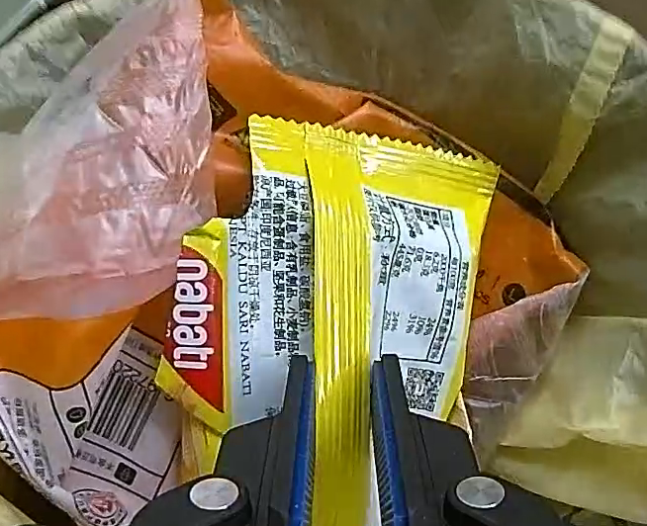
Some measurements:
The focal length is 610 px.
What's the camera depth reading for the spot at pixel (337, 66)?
0.17 m
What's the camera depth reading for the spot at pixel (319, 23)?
0.16 m
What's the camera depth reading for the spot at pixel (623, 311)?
0.14 m
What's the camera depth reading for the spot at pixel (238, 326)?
0.12 m
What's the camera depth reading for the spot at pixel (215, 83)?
0.13 m
